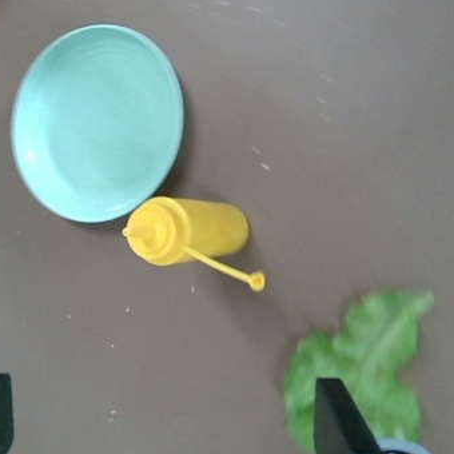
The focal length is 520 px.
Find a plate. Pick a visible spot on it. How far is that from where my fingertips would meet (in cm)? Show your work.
Where the fingertips would meet: at (168, 389), depth ~ 16.4 cm
Plate: at (99, 104), depth ~ 53.9 cm
Forward = object depth - fingertip depth = 53.9 - 16.4 = 37.5 cm
Right of the fingertips ~ -9.6 cm
Down from the fingertips ~ -16.0 cm
Distance = sqrt(forward**2 + right**2 + down**2) = sqrt(37.5**2 + (-9.6)**2 + (-16.0)**2) = 41.9 cm
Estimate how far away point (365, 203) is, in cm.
44.1
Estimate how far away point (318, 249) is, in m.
0.455
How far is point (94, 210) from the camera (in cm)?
52.0
